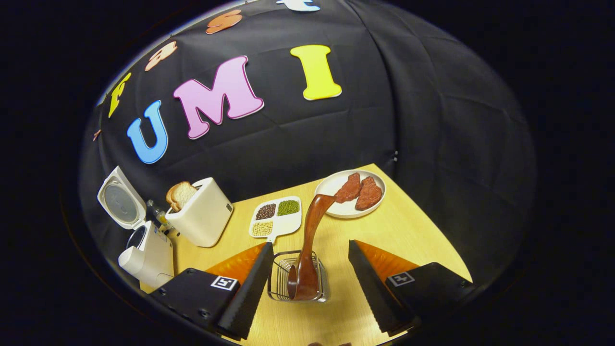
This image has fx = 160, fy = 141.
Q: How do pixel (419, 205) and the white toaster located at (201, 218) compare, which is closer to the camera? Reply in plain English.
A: Of pixel (419, 205) and the white toaster located at (201, 218), nearest the camera position is the white toaster located at (201, 218).
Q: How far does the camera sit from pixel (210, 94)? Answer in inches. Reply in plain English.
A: Measured from the camera, pixel (210, 94) is 16.3 inches away.
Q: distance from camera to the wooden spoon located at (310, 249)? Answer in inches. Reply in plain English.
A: The distance from the camera to the wooden spoon located at (310, 249) is 6.8 inches.
